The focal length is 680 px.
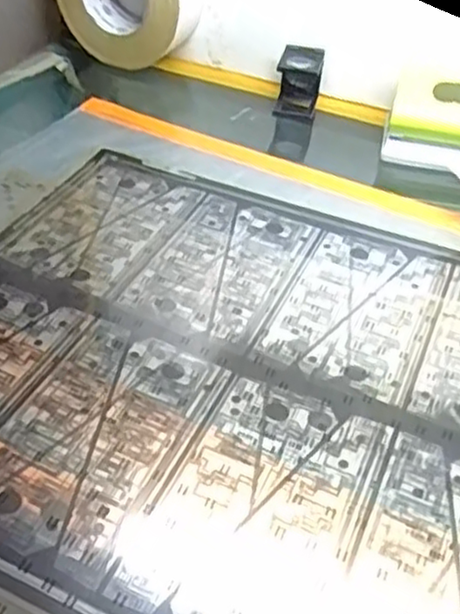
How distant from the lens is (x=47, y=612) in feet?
0.940

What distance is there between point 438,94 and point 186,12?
0.279 meters

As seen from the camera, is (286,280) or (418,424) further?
(286,280)

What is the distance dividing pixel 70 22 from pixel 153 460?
0.534 metres

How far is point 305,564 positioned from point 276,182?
0.353 m

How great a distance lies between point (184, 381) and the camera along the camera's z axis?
15.64 inches

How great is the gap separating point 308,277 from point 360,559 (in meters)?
0.212

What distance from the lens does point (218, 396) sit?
38.9cm

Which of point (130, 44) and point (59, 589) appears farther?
point (130, 44)

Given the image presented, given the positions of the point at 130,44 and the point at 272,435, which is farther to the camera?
the point at 130,44

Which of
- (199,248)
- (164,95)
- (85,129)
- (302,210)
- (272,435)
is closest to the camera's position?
(272,435)

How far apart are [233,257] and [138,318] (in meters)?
0.093

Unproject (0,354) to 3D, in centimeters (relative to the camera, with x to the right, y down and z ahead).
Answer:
(-13.8, 2.8, 40.1)

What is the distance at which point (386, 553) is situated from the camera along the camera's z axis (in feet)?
1.058

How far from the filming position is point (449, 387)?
0.410 m

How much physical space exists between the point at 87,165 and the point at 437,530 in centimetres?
40.2

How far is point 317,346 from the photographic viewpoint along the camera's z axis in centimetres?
42.8

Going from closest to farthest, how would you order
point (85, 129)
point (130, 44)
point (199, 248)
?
point (199, 248) → point (85, 129) → point (130, 44)

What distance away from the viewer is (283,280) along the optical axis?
476 millimetres

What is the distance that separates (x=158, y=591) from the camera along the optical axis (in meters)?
0.299

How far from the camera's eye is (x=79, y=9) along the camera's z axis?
0.702m

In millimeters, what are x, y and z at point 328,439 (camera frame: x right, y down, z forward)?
(54, 73, 372)

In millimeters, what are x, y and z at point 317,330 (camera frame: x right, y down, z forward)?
(56, 15, 440)
